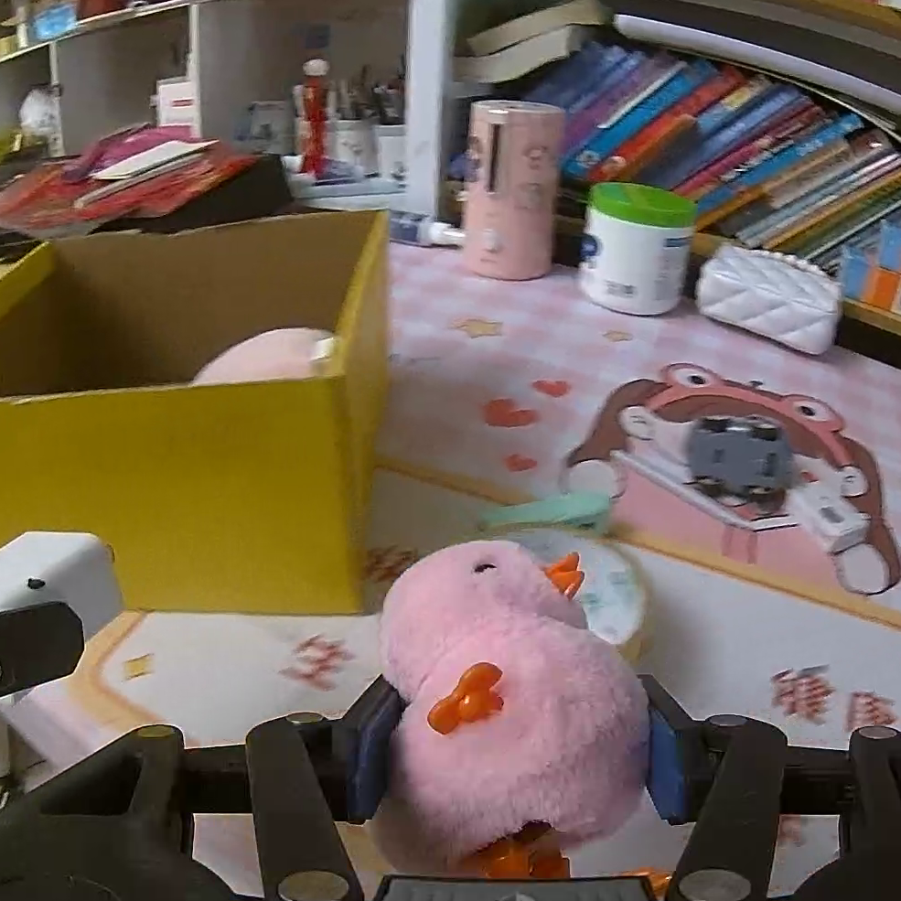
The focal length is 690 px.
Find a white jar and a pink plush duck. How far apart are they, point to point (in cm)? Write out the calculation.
White jar: pixel (638, 250), depth ≈ 52.5 cm
Pink plush duck: pixel (510, 698), depth ≈ 10.5 cm
Offset across the image ≈ 27.6 cm
Depth offset = 52.5 − 10.5 = 42.0 cm
Straight-line distance = √(offset across the image² + depth offset²) = √(27.6² + 42.0²) = 50.3 cm
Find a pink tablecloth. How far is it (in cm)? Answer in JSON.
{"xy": [812, 634], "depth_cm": 31.0}
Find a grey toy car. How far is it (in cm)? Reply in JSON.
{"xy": [739, 455], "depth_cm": 36.7}
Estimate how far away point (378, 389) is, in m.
0.36
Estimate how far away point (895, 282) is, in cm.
55.0
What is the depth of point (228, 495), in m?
0.24
